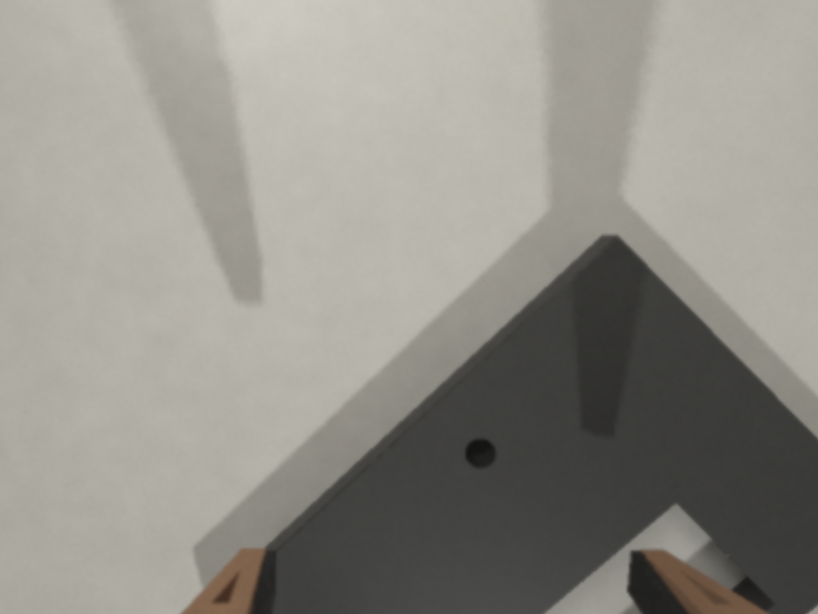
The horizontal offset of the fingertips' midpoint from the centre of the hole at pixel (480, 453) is 0.016 m.
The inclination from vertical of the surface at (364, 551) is 90 deg.
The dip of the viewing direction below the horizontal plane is 84 deg.
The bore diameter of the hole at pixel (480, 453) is 0.007 m.
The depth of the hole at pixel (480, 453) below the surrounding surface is 0.009 m.
